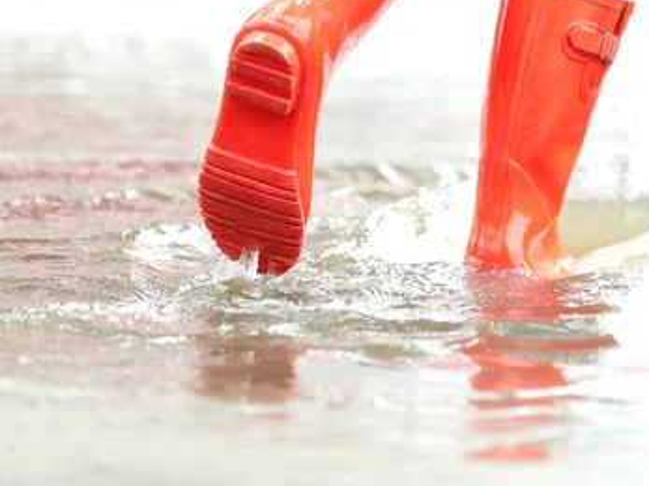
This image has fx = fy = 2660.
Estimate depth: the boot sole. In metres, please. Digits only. 2.83
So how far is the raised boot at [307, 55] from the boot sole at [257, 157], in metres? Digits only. 0.12
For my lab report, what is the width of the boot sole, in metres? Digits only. 0.09
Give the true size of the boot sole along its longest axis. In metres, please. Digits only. 0.26
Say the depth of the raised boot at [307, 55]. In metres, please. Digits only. 2.84
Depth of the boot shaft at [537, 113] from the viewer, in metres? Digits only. 3.09
